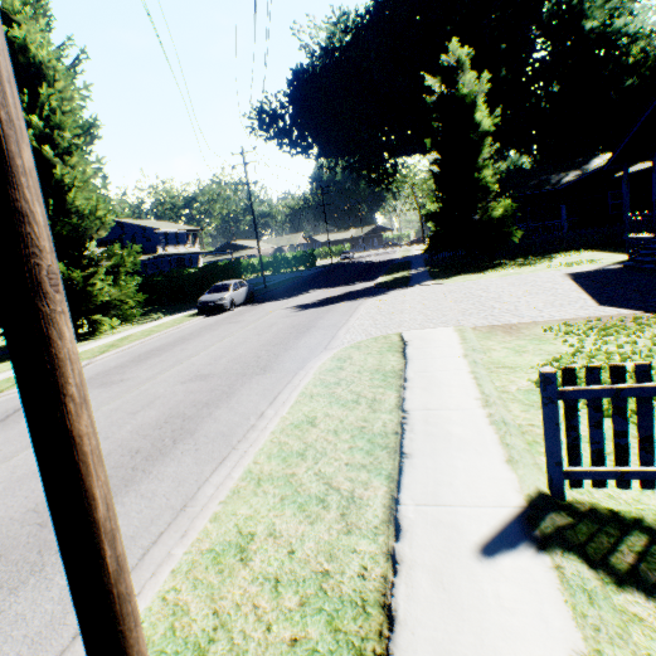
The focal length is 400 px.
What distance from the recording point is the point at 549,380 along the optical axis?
3.93 m

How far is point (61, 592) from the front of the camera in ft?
12.1

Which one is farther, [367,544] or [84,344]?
[84,344]

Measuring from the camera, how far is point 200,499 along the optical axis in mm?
4893

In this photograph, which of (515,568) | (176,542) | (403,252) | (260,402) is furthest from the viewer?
(403,252)

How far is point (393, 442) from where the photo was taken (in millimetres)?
5430

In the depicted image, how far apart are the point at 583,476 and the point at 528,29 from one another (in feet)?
179

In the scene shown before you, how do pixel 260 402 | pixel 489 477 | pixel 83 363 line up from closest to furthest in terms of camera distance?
pixel 489 477, pixel 260 402, pixel 83 363

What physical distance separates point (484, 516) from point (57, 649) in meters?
3.70

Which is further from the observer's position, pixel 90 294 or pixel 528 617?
pixel 90 294

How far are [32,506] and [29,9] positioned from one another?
23.5 metres

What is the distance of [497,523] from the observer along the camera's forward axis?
12.5 ft

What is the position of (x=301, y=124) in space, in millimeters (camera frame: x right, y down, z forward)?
(-3434, -25546, 48895)

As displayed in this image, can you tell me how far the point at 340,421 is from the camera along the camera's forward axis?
6.27 metres

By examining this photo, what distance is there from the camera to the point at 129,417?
7909mm

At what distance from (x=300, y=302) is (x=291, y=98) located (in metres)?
38.0

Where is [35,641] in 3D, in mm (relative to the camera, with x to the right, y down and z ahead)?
(-2359, 2515, 3220)

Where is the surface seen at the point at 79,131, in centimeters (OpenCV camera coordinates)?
(-1376, -1087, 2078)

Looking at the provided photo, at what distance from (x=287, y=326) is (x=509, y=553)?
40.2 ft

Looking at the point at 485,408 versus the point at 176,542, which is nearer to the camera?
the point at 176,542

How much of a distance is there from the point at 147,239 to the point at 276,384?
150 feet

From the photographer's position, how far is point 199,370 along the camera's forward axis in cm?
1070

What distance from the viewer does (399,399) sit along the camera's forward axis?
6.79 metres
